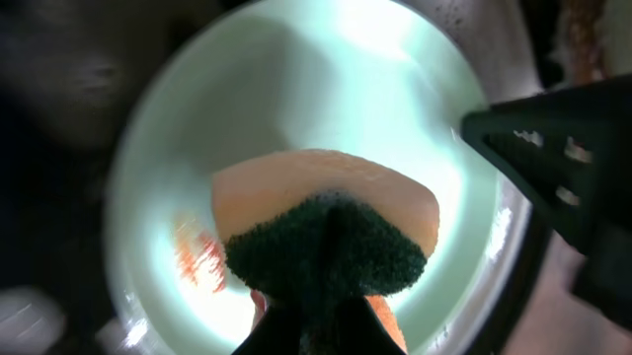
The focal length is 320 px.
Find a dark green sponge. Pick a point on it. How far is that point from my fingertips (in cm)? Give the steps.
Where the fingertips would meet: pixel (314, 291), depth ≈ 9.5 cm
Dark green sponge: pixel (326, 255), depth ≈ 7.3 cm
Ahead = object depth − fingertip depth = 7.3 − 9.5 = -2.2 cm
Right of the fingertips ≈ 0.3 cm
Down from the fingertips ≈ -1.6 cm
Total distance = √(ahead² + right² + down²) = √((-2.2)² + 0.3² + (-1.6)²) = 2.7 cm
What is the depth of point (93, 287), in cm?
11.9
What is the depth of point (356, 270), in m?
0.074
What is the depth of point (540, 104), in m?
0.124
